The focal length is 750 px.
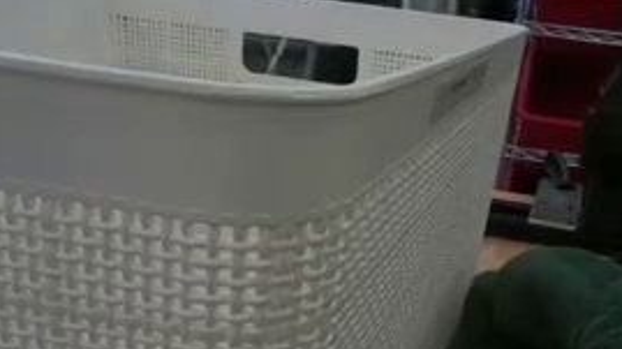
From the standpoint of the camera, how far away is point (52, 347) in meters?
0.17

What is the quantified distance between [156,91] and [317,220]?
3.8 cm

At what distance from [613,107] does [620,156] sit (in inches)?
1.97

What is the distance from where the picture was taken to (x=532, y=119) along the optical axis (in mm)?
2026

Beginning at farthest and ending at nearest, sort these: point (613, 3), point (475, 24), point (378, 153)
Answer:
point (613, 3), point (475, 24), point (378, 153)

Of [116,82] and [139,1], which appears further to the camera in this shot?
[139,1]

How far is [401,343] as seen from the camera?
26.7 centimetres

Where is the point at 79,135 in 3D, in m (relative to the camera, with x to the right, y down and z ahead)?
(-0.041, -0.007, 0.151)

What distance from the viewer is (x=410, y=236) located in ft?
0.77

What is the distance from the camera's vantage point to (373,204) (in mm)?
182

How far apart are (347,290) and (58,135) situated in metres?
0.07

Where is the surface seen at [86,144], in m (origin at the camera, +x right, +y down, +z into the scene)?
(-0.040, -0.005, 0.151)

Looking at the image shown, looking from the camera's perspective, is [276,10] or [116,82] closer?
[116,82]

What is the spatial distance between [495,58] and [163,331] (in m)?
0.22

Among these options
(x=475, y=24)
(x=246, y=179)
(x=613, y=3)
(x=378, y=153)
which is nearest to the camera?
(x=246, y=179)

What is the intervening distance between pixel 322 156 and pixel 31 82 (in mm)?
53

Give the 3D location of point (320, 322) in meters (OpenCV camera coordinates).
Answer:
(0.002, 0.033, 0.166)

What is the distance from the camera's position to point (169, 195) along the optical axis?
14.9cm

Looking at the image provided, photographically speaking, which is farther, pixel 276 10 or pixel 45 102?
pixel 276 10

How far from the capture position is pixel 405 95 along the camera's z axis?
0.18m

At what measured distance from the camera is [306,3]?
1.657 ft

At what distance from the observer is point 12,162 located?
15.8cm
